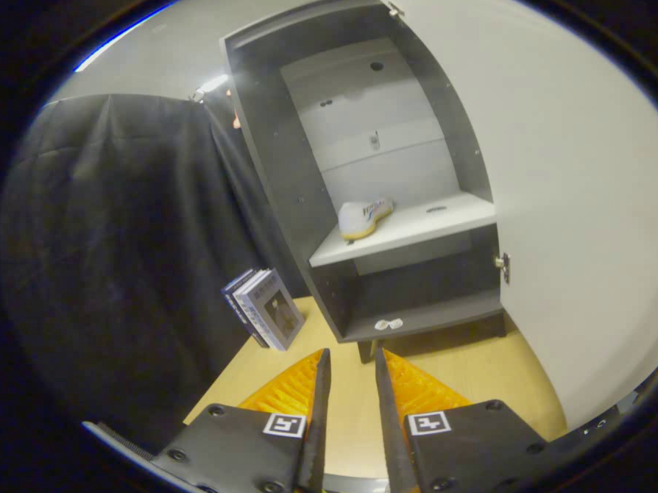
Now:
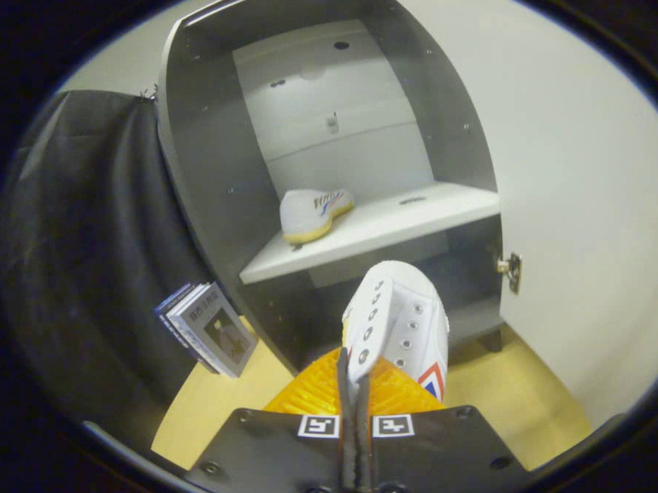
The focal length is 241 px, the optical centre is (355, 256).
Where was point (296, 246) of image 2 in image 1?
[350, 241]
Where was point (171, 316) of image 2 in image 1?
[238, 294]
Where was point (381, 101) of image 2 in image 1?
[414, 121]
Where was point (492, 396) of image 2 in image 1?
[497, 375]
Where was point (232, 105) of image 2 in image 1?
[289, 121]
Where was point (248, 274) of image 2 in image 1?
[315, 259]
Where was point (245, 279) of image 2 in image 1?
[313, 263]
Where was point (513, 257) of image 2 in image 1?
[505, 256]
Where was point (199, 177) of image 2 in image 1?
[279, 192]
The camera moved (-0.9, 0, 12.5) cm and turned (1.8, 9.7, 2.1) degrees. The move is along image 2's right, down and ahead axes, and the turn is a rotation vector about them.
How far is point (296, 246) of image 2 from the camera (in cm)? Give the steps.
In image 1: (350, 241)
Lens distortion: small
Corrected for the turn = (350, 241) rotated by (-1.8, -9.7, -2.1) degrees = (308, 249)
Shift in x = 308 − 296 = 12 px
Pixels from centre = 308 − 355 = -47 px
Depth = (focal length × move right − pixels from centre × move ahead) / shift = (241 × (-0.9) − (-47) × 12.5) / 12 = (-216.9 − (-587.5)) / 12 = 370.6 / 12 = 30.9 cm
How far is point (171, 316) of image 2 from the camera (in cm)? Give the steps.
In image 1: (238, 294)
Lens distortion: too large to triangulate
Depth ≈ 40.1 cm
